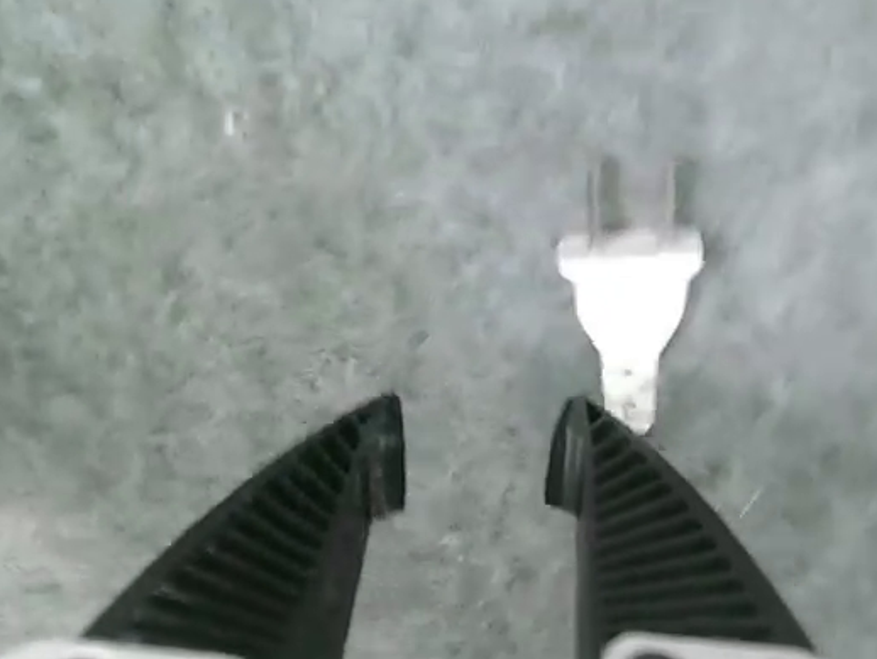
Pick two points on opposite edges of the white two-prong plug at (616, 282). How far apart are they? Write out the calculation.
Physical size ≈ 2.7 cm
Edge pixels: (558, 263), (687, 305)
Apparent size = √((687 − 558)² + (305 − 263)²) = 136 px
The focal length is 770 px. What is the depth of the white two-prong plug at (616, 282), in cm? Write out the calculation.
Distance from the camera = focal length × physical size ÷ apparent size = 770 × 2.7 ÷ 136 = 15.3 cm
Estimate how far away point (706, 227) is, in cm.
14.6
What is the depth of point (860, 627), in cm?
18.7
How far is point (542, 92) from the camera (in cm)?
13.7
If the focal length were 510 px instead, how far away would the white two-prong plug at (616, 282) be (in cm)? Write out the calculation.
Distance from the camera = focal length × physical size ÷ apparent size = 510 × 2.7 ÷ 136 = 10.1 cm
